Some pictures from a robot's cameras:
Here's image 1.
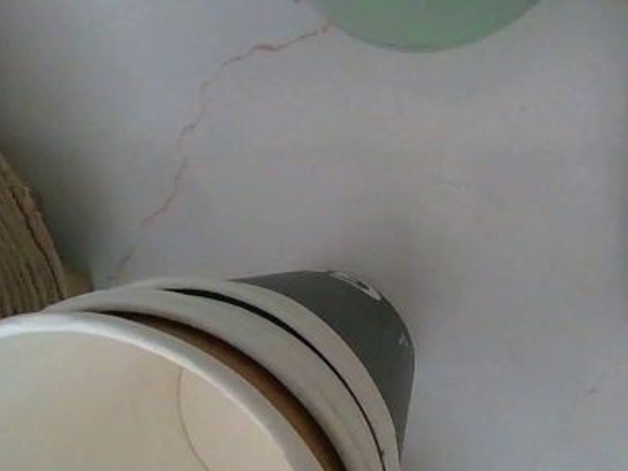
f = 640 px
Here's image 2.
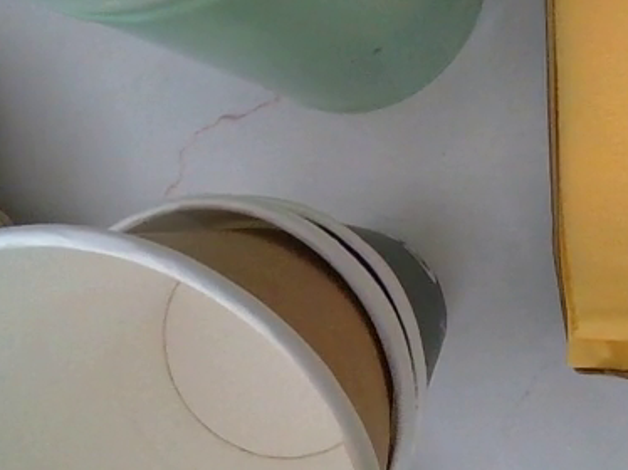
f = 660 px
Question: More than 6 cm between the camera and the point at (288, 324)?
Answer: Yes.

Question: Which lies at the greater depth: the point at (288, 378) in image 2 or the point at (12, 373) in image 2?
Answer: The point at (288, 378) in image 2 lies farther out.

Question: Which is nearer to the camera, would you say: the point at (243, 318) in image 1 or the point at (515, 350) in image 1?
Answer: Going with the point at (243, 318) in image 1.

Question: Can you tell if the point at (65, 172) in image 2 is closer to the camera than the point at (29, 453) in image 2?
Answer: No.

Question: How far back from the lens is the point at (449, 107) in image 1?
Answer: It's 21.4 cm away.

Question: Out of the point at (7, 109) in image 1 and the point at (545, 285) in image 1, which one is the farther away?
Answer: Looks like the point at (7, 109) in image 1.

